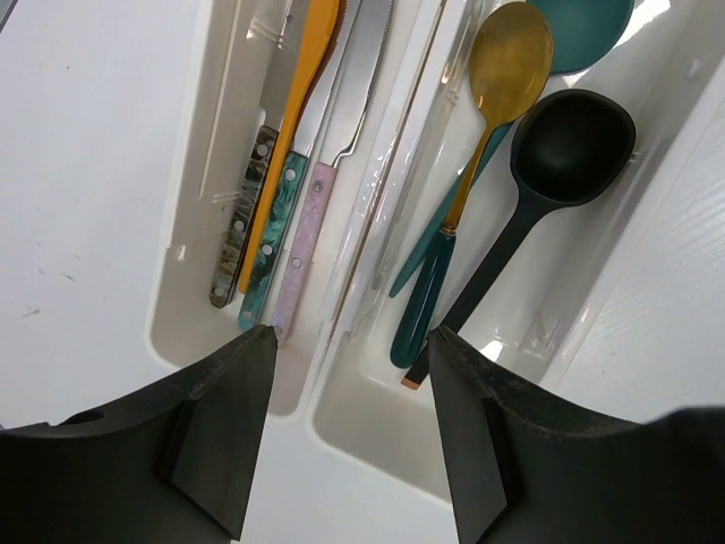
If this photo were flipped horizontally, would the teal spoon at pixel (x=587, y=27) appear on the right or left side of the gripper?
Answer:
left
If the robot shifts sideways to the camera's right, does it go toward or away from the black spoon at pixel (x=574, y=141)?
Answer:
toward
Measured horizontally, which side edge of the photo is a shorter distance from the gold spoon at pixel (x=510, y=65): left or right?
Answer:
right
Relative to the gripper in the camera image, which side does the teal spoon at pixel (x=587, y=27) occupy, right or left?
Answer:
right
